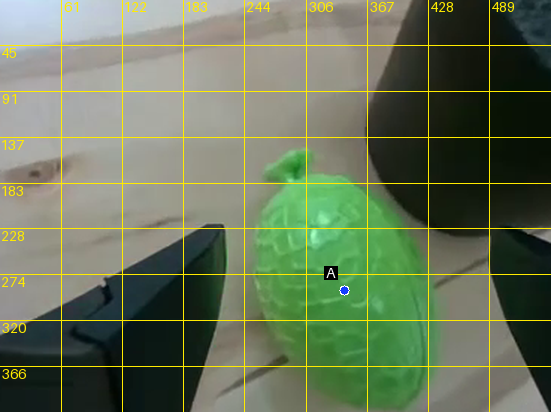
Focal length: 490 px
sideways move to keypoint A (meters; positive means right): -0.003
